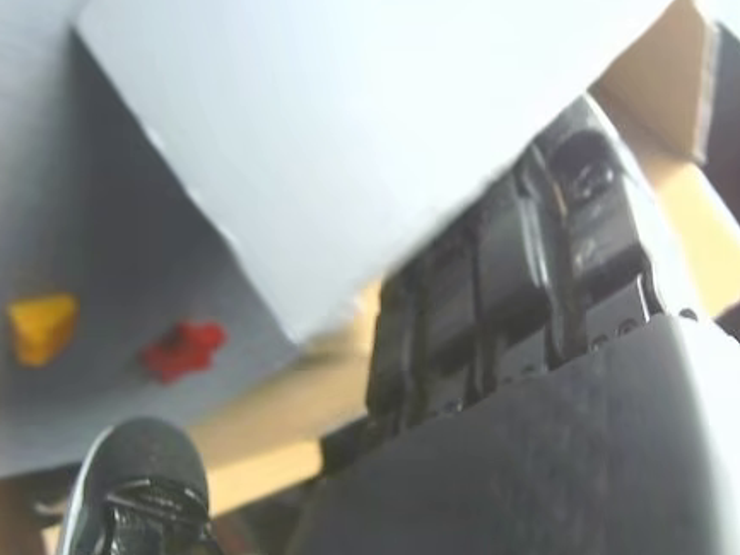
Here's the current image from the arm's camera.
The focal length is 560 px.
Estimate the distance between the camera and the surface at (5, 311). Roughly is fine. 13 inches
Quick one: depth of the surface at (228, 5)? Roughly is fine. 7 inches
Where along the depth axis is the surface at (436, 152), counting from the camera? Roughly is fine. 6 inches
distance from camera to the surface at (142, 175)? Roughly is fine. 12 inches
The surface at (431, 38) vs the surface at (7, 378): is the first one farther from the camera? Yes or no? no
